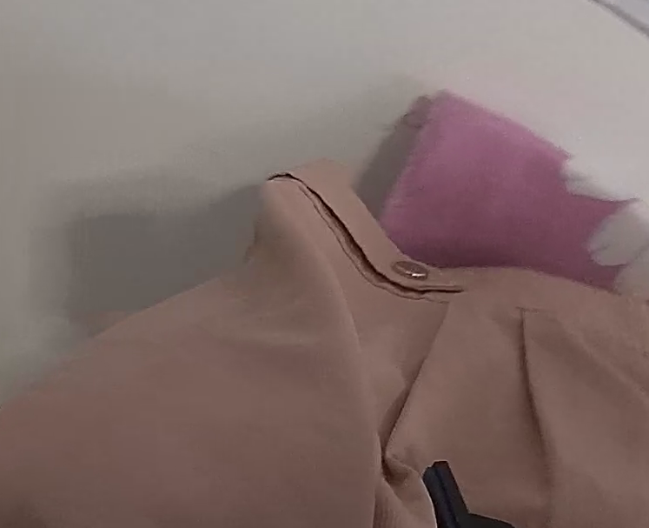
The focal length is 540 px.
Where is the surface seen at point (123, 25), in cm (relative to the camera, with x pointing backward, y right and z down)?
(-28.7, -11.9, -14.8)

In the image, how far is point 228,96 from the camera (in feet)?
0.961

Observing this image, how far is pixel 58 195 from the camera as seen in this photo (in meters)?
0.383

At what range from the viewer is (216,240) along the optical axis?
0.354m

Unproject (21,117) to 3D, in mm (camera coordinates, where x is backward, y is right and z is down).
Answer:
(-352, -227, -119)

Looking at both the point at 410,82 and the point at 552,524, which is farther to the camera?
the point at 410,82

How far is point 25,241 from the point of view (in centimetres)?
42.9

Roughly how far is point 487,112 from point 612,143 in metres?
0.062

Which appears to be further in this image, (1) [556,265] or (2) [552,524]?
(1) [556,265]

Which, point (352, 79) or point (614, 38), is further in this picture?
point (352, 79)

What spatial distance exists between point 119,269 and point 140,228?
2.07 inches

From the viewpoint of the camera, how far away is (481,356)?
0.190 m

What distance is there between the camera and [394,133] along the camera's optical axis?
10.79 inches

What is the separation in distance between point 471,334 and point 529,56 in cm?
13.4

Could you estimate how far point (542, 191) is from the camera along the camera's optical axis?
23.8 cm

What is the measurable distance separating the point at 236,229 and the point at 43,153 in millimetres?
169

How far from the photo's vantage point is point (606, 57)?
0.688 feet

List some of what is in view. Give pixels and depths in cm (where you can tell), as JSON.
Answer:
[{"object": "pink flowered bedcover", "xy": [474, 174], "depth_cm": 24.3}, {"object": "dusty-pink button shirt", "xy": [596, 435]}]
